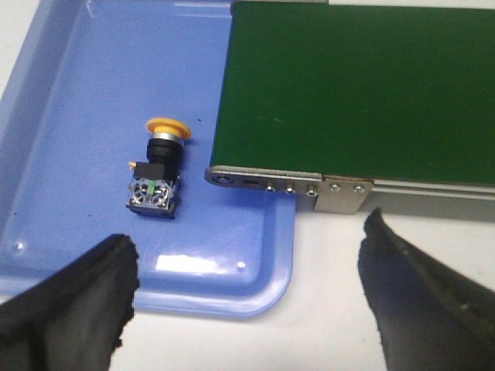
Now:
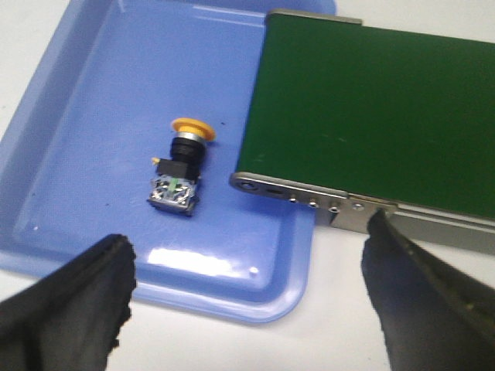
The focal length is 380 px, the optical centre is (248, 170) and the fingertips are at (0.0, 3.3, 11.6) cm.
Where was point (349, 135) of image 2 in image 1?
[322, 117]
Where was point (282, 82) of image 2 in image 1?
[251, 70]
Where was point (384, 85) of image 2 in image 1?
[353, 62]
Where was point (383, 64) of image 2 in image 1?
[352, 41]
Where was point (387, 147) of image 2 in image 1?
[359, 124]
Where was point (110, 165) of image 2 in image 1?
[89, 174]
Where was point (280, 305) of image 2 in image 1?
[267, 296]
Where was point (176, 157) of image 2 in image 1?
[153, 159]
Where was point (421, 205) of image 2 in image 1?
[398, 179]
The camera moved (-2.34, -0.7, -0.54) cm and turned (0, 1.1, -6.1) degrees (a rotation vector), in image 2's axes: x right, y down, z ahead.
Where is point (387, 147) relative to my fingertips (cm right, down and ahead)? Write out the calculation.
Same point in image 1: (359, 124)
Lens distortion: small
Without the rotation = (359, 124) rotated by (0, -1.1, 6.1) degrees = (355, 136)
Parallax in x = 355 - 387 = -32 px
Pixels from centre = 355 - 248 = 107 px
Depth = (focal length · move right - pixels from centre · move ahead) / parallax = (380 · (-2.34) - 107 · (-0.54)) / (-32) = (-889.2 - (-57.78)) / (-32) = -831.42 / (-32) = 26.0 cm
Right of the camera = (x - centre x) · depth / focal length = (387 - 248) · 26.0 / 380 = 9.5 cm
Down from the camera = (y - centre y) · depth / focal length = (147 - 170) · 26.0 / 380 = -1.6 cm
Offset = (right, down, depth) - fingertips = (9.5, -1.6, 26.0) - (0.0, 3.3, 11.6) = (9.5, -4.9, 14.4) cm
Is that point where the fingertips would close? no
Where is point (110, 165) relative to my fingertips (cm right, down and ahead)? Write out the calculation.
Same point in image 1: (89, 174)
Lens distortion: small
Without the rotation = (89, 174) rotated by (0, -1.1, 6.1) degrees = (81, 157)
Parallax in x = 81 - 110 = -29 px
Pixels from centre = 81 - 248 = -167 px
Depth = (focal length · move right - pixels from centre · move ahead) / parallax = (380 · (-2.34) - (-167) · (-0.54)) / (-29) = (-889.2 - 90.18) / (-29) = -979.38 / (-29) = 33.8 cm
Right of the camera = (x - centre x) · depth / focal length = (110 - 248) · 33.8 / 380 = -12.3 cm
Down from the camera = (y - centre y) · depth / focal length = (165 - 170) · 33.8 / 380 = -0.4 cm
Offset = (right, down, depth) - fingertips = (-12.3, -0.4, 33.8) - (0.0, 3.3, 11.6) = (-12.3, -3.7, 22.2) cm
Is that point where the fingertips would close? no
